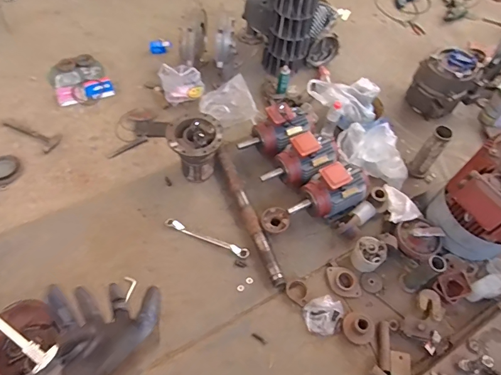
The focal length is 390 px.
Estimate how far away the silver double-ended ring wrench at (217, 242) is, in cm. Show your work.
Edge pixels: (164, 221), (248, 255)
Actual span across the view ≈ 37.9 cm
Span in the image = √((248 - 164)² + (255 - 221)²) = 91 px
Depth = focal length × actual span / span in the image = 390 × 37.9 / 91 = 162.4 cm
